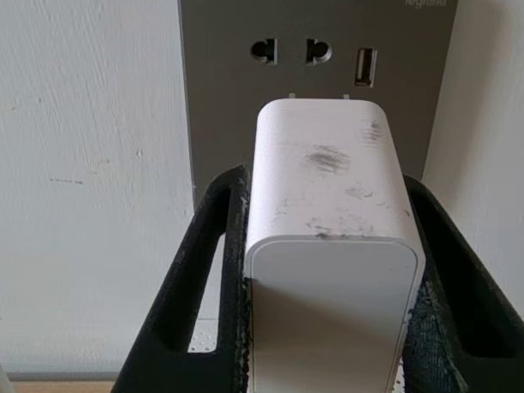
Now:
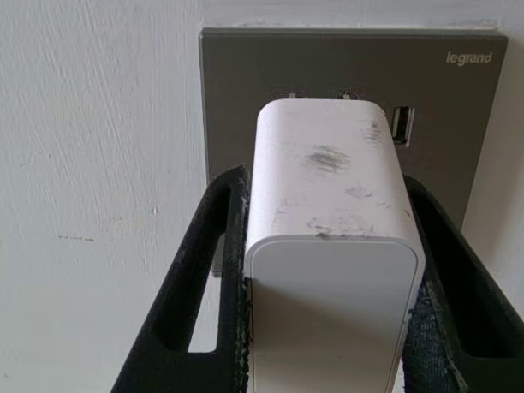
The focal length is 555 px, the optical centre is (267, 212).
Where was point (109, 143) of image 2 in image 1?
[95, 87]
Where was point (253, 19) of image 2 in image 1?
out of view
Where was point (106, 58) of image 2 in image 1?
[91, 4]
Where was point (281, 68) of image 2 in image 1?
[253, 11]
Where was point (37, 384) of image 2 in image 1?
[31, 326]
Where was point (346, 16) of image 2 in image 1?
out of view
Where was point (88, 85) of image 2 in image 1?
[75, 30]
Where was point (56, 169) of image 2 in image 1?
[46, 112]
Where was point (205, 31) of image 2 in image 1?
out of view
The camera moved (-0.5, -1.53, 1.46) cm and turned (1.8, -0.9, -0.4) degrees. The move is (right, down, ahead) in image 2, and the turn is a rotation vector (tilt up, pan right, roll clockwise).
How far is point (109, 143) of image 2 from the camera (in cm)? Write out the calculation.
Same point in image 1: (95, 87)
Lens distortion: small
With the camera's turn undone = (95, 87) rotated by (-1.8, 0.9, 0.4) degrees = (106, 105)
Parallax in y = 105 − 143 = -38 px
Pixels from centre = 105 − 212 = -107 px
Depth = (focal length × move down − pixels from centre × move ahead) / parallax = (555 × (-1.53) − (-107) × 1.46) / (-38) = (-849.15 − (-156.22)) / (-38) = -692.93 / (-38) = 18.2 cm
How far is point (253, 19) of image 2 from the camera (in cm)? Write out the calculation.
Same point in image 1: out of view, so can't triangulate
Depth ≈ 15.3 cm
